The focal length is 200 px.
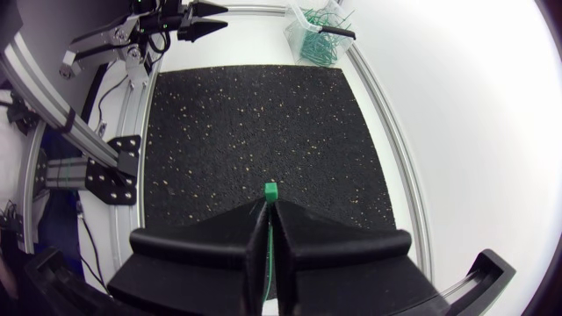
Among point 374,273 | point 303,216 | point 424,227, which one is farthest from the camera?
point 424,227

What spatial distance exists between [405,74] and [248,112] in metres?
0.481

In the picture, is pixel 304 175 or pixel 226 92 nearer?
pixel 304 175

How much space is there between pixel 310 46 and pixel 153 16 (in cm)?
43.1

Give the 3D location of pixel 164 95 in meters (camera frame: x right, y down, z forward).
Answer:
(-0.286, -0.140, 0.461)

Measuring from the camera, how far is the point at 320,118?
51.3 centimetres

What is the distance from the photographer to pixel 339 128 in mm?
509

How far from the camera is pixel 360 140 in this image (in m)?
0.506

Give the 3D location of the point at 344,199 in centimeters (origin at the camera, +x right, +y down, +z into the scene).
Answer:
(16.6, 12.0, 43.1)

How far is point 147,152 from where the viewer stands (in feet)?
1.287

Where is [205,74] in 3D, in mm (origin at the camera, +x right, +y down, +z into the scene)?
(-187, -207, 510)

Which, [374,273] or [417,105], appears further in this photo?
[417,105]

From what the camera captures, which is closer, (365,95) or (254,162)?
(254,162)

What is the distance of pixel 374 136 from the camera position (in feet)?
1.764

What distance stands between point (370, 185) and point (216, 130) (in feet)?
1.312

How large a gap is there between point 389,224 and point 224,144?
455 millimetres

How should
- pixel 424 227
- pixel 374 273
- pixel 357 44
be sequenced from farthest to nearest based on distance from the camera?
pixel 357 44
pixel 424 227
pixel 374 273

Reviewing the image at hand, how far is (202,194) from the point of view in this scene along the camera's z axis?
38.2 cm

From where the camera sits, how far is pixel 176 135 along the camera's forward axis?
422 mm

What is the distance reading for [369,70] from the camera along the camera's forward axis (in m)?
0.620

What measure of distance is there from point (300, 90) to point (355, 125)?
0.594 feet

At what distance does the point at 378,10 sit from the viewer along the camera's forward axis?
0.505 m

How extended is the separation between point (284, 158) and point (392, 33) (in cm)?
53.5
